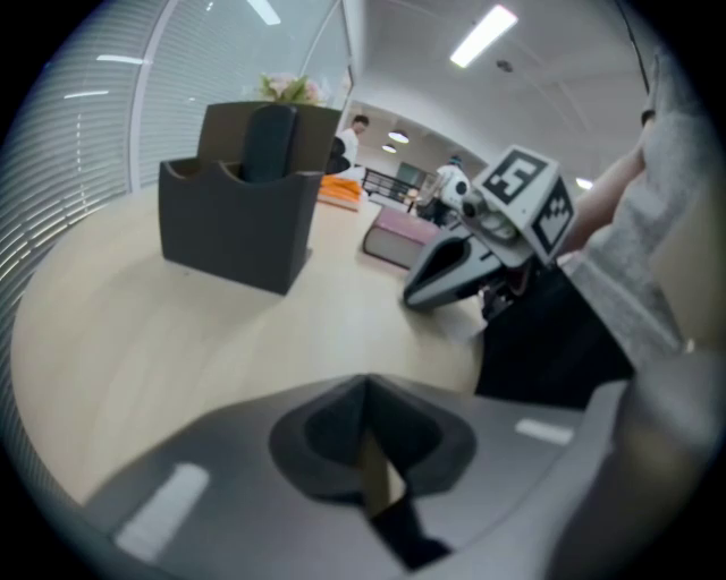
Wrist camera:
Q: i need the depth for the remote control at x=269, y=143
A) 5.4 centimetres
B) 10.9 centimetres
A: B
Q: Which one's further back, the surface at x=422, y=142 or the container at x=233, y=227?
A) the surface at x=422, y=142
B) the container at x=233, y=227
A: A
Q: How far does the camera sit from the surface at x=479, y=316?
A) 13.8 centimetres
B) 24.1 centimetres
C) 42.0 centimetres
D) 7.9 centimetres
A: B
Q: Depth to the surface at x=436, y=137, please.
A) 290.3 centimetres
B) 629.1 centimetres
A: A
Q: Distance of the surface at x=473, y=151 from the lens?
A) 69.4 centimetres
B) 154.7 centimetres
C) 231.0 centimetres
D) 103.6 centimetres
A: C
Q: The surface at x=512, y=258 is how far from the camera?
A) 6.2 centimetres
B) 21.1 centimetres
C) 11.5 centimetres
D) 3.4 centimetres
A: C
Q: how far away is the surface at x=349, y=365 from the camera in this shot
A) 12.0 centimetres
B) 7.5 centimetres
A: A
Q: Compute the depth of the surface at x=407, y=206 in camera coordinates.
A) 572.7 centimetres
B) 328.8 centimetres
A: B
